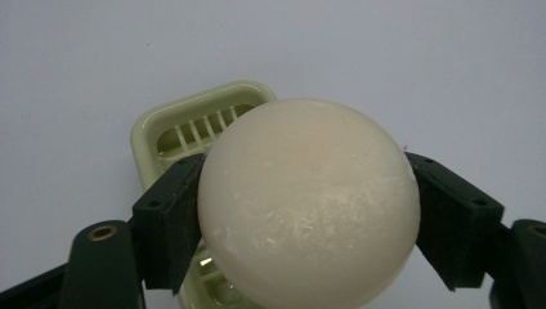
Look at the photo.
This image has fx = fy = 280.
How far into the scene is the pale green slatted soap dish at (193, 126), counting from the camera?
Roughly 168 millimeters.

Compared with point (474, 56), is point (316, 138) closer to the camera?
Yes.

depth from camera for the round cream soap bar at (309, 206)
Roughly 69 millimeters.

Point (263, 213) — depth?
Roughly 70 millimeters.

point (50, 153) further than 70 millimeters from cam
Yes.

